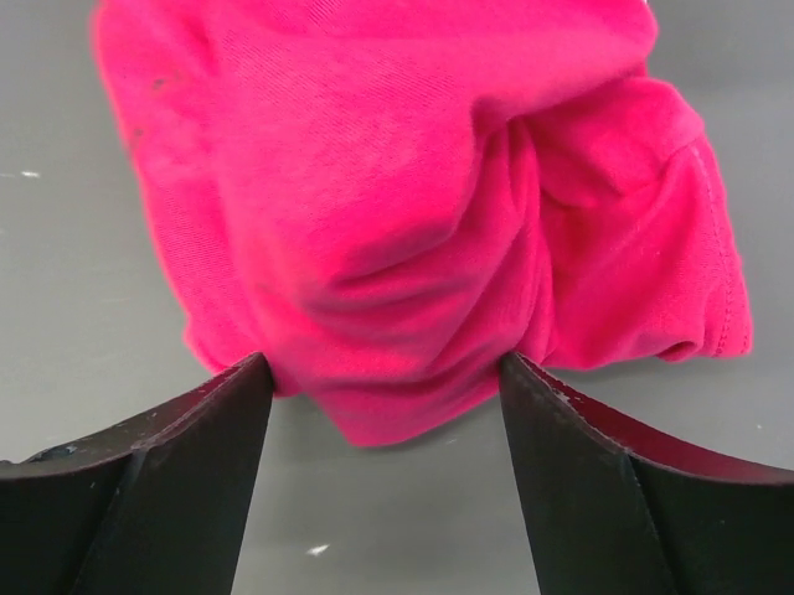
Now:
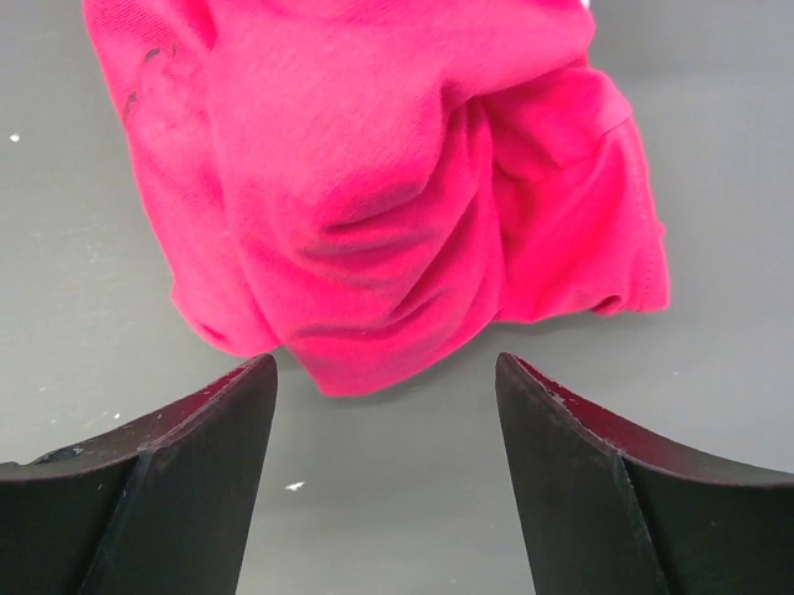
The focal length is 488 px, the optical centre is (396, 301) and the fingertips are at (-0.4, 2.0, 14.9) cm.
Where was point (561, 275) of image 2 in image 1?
[622, 317]
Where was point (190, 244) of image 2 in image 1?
[203, 286]
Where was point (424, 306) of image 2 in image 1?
[464, 353]
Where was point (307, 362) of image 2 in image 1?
[331, 413]
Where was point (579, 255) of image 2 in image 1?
[646, 295]
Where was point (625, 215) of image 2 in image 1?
[699, 247]
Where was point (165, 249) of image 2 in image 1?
[178, 291]
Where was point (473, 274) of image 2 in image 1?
[520, 317]
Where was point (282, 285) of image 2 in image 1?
[297, 338]
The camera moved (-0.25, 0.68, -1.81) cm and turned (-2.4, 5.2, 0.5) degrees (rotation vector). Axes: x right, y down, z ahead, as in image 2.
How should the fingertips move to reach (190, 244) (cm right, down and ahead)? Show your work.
Same point in image 1: (203, 286)
Lens distortion: small
With the camera's turn undone = (203, 286) rotated by (2.4, -5.2, -0.5) degrees = (149, 266)
Shift in x = 149 − 190 = -41 px
Pixels from centre = 149 − 396 = -247 px
Depth = (focal length × move right − pixels from centre × move ahead) ÷ shift = (488 × (-0.25) − (-247) × (-1.81)) ÷ (-41) = (-122 − 447.07) ÷ (-41) = -569.07 ÷ (-41) = 13.9 cm
Right of the camera = (x − centre x) × depth ÷ focal length = (190 − 396) × 13.9 ÷ 488 = -5.9 cm
Down from the camera = (y − centre y) × depth ÷ focal length = (244 − 301) × 13.9 ÷ 488 = -1.6 cm
Offset = (right, down, depth) − fingertips = (-5.9, -1.6, 13.9) − (-0.4, 2.0, 14.9) = (-5.5, -3.6, -1.0) cm
Would the fingertips close on that exact spot? no
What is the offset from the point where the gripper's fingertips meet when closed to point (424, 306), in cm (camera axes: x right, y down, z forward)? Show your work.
Same point in image 1: (464, 353)
Lens distortion: small
With the camera's turn undone = (464, 353) rotated by (2.4, -5.2, -0.5) degrees = (419, 332)
Shift in y = 332 − 306 = 26 px
Pixels from centre = 332 − 301 = 31 px
Depth = (focal length × move down − pixels from centre × move ahead) ÷ shift = (488 × 0.68 − 31 × (-1.81)) ÷ 26 = (331.84 − (-56.11)) ÷ 26 = 387.95 ÷ 26 = 14.9 cm
Right of the camera = (x − centre x) × depth ÷ focal length = (424 − 396) × 14.9 ÷ 488 = 0.9 cm
Down from the camera = (y − centre y) × depth ÷ focal length = (306 − 301) × 14.9 ÷ 488 = 0.2 cm
Offset = (right, down, depth) − fingertips = (0.9, 0.2, 14.9) − (-0.4, 2.0, 14.9) = (1.3, -1.8, 0.0) cm
Would the fingertips close on that exact spot? maybe
